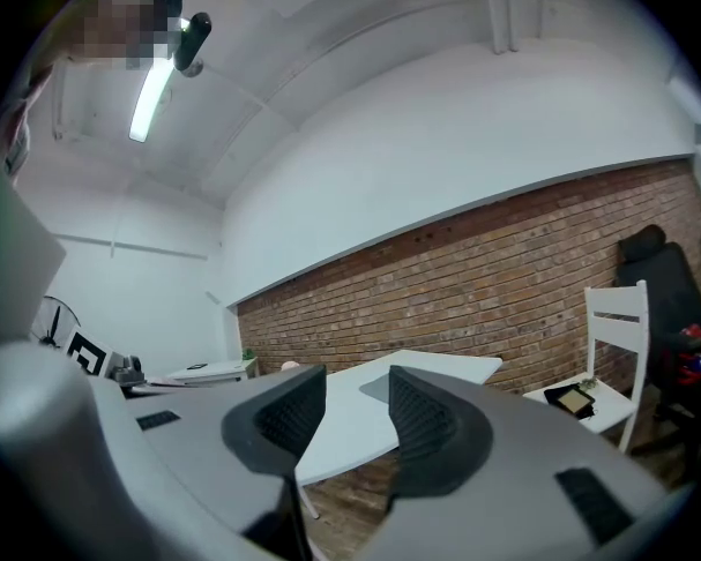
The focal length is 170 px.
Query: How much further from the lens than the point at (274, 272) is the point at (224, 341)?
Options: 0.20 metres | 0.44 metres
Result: 0.44 metres
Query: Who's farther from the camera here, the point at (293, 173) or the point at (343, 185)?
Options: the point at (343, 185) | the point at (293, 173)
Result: the point at (293, 173)
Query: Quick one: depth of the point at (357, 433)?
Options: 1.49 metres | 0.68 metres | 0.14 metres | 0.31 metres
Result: 0.31 metres
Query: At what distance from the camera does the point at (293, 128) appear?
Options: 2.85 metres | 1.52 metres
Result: 1.52 metres
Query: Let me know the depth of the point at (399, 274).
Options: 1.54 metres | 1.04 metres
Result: 1.04 metres
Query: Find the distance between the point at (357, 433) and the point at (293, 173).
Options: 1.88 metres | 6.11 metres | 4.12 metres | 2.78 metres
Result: 1.88 metres
